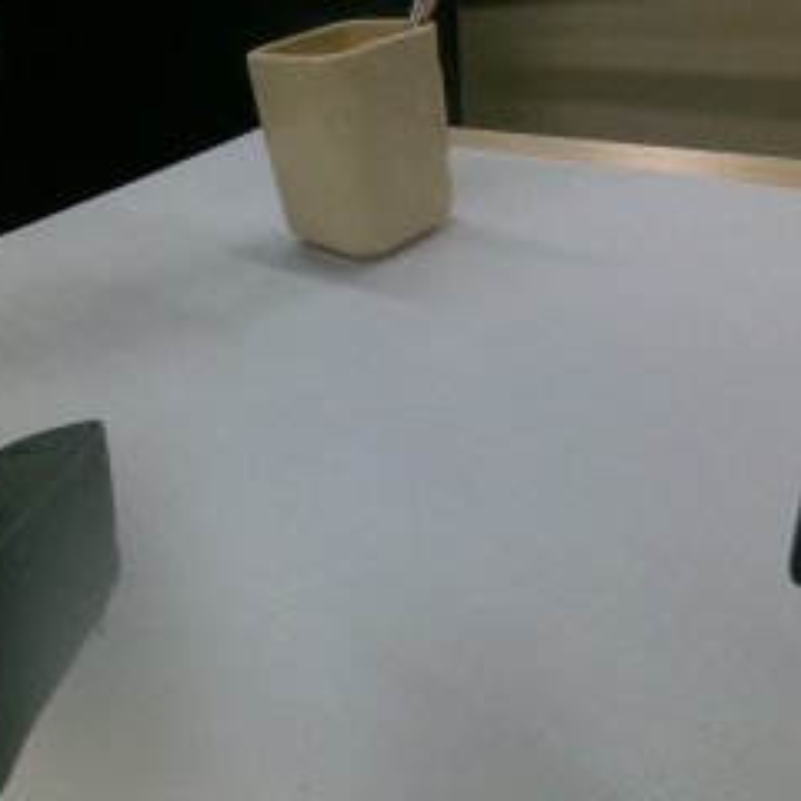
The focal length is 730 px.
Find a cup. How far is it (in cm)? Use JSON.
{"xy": [348, 85], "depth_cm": 35.0}
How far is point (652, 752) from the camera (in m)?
0.167
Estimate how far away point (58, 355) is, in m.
0.376
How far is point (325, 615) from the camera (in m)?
0.214
